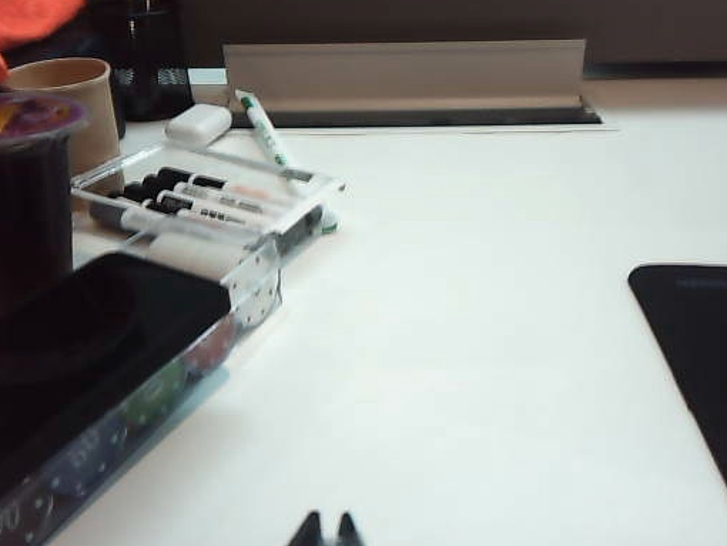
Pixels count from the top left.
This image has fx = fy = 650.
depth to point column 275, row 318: 365 millimeters
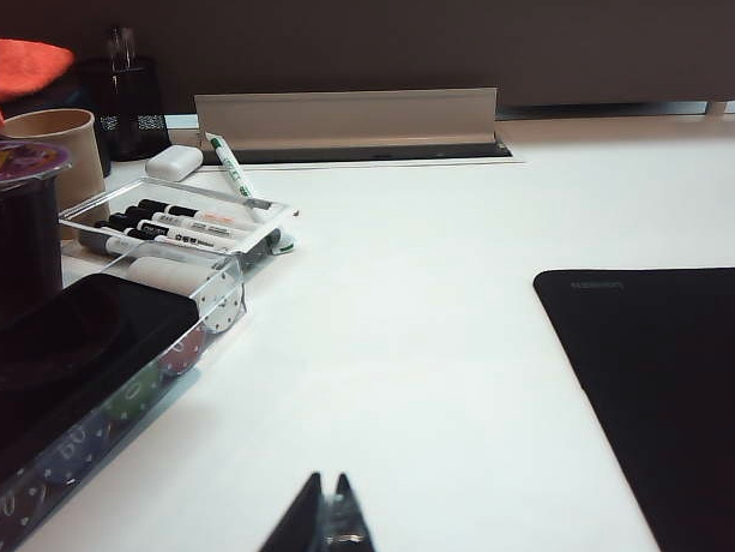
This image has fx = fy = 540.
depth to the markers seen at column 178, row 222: 457 millimeters
